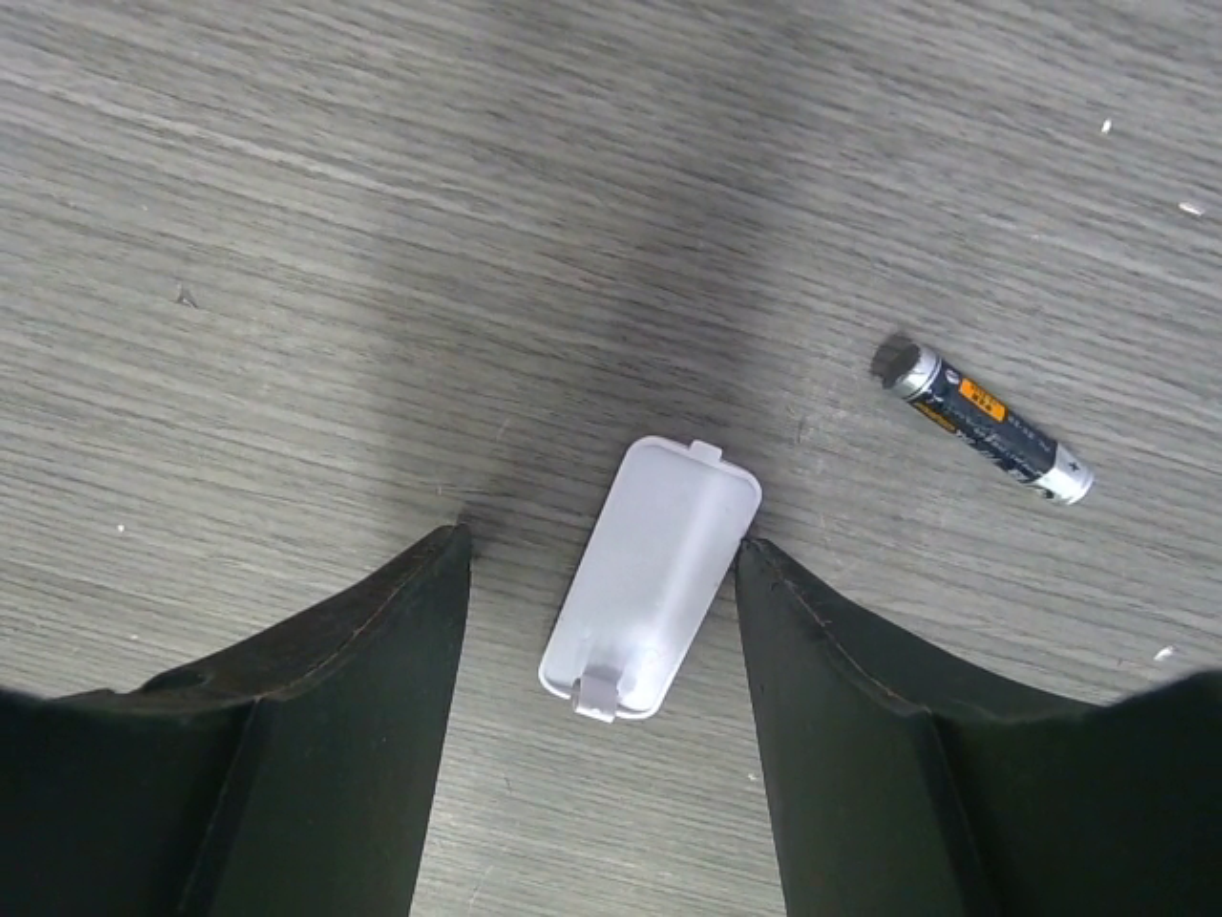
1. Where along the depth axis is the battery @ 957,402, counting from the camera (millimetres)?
About 131 millimetres
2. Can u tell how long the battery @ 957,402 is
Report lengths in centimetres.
About 4.3 centimetres
